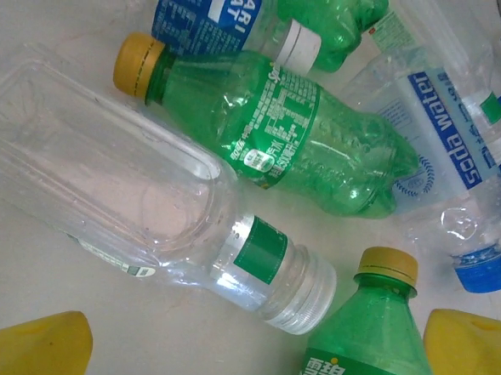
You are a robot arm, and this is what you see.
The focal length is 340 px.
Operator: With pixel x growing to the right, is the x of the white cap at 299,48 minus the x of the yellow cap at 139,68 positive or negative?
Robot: Positive
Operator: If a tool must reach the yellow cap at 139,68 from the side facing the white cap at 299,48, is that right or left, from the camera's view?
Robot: Right
